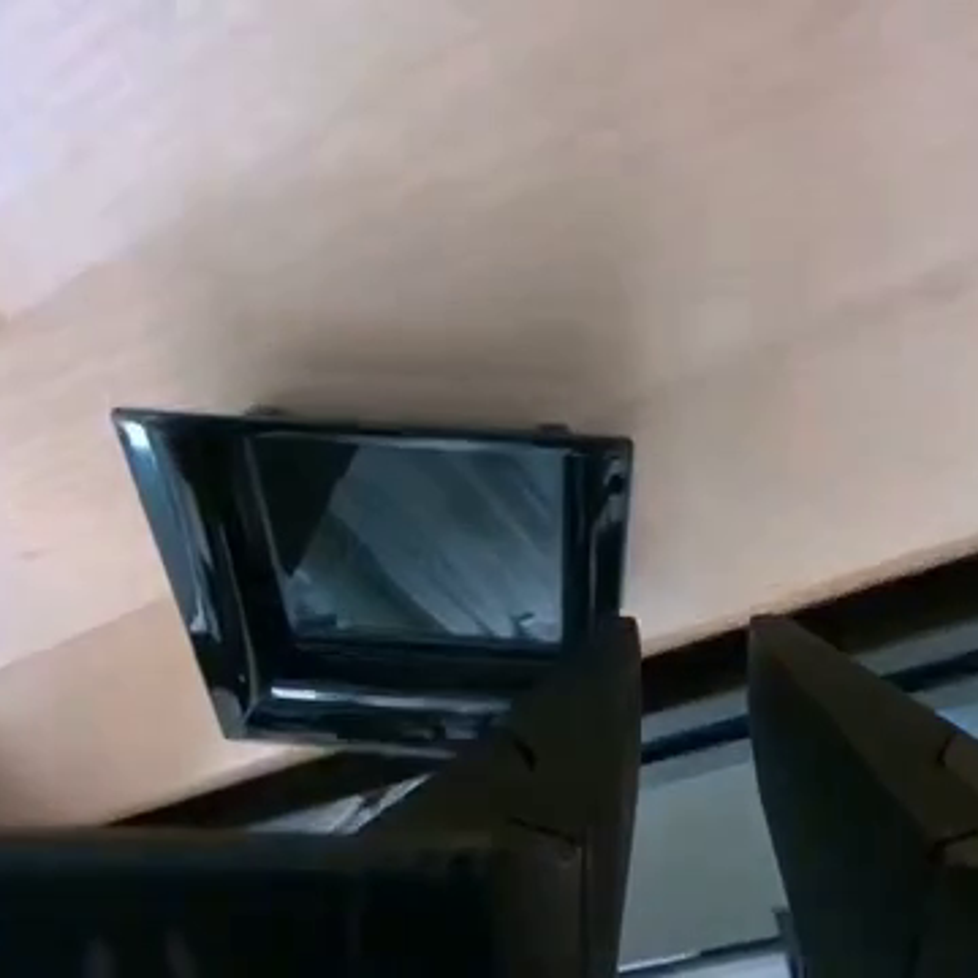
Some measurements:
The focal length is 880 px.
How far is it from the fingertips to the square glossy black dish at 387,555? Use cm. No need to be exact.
5 centimetres in a straight line.
